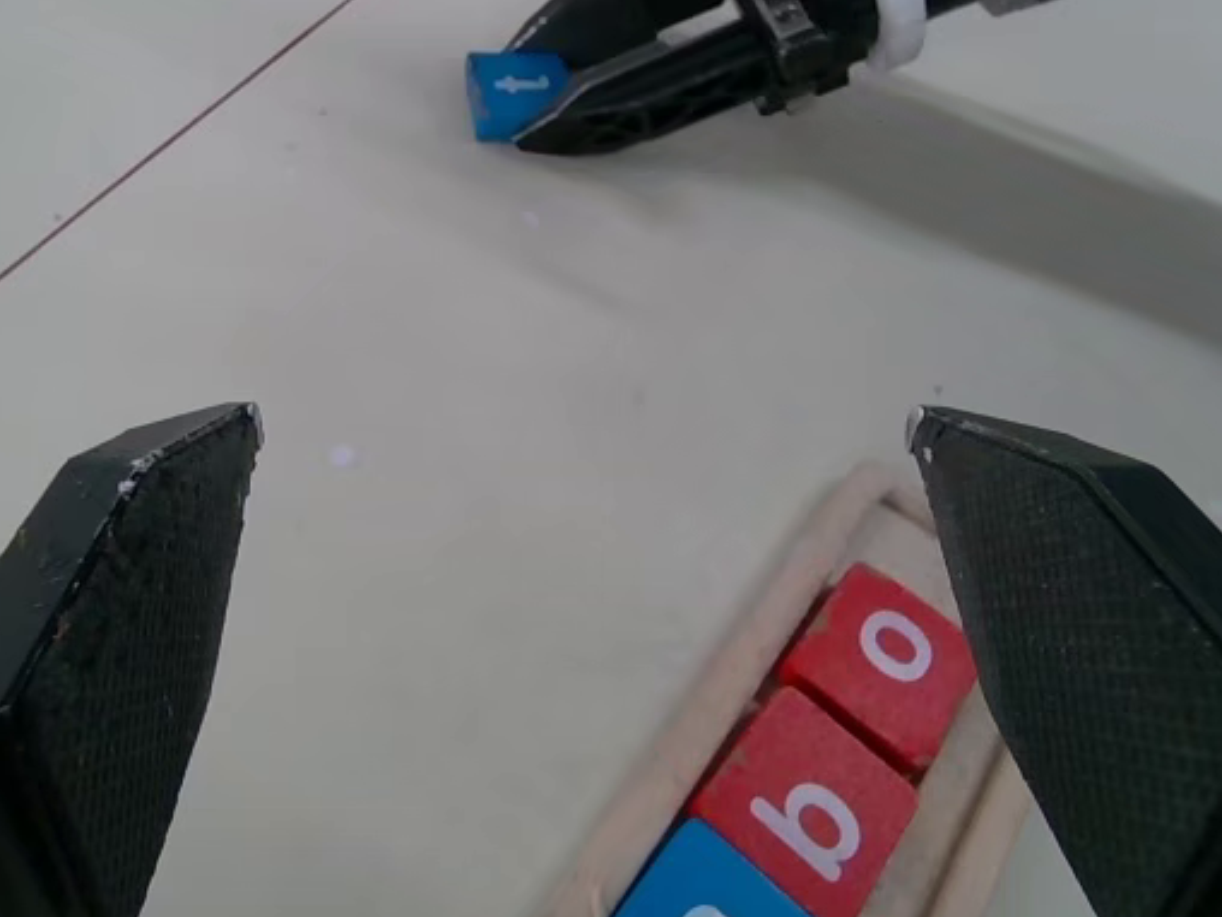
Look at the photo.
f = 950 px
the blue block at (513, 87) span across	25 mm
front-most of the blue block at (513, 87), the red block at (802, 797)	The red block
